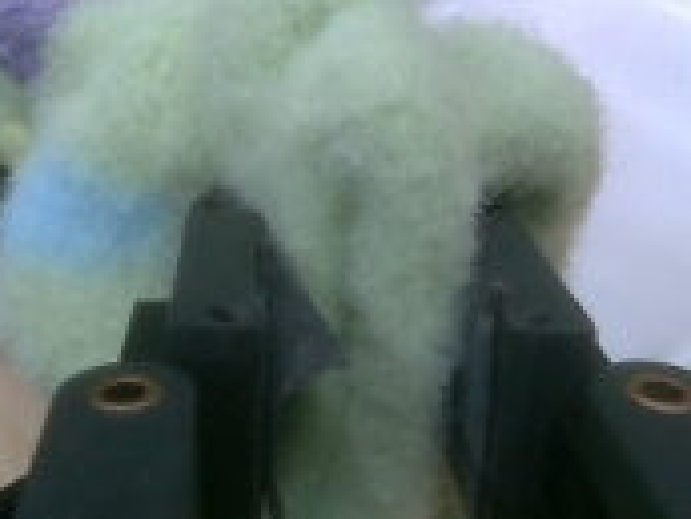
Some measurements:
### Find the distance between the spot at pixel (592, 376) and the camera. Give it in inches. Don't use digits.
Three inches

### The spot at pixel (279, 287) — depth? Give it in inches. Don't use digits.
Three inches

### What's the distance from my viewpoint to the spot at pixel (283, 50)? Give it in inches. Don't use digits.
Three inches

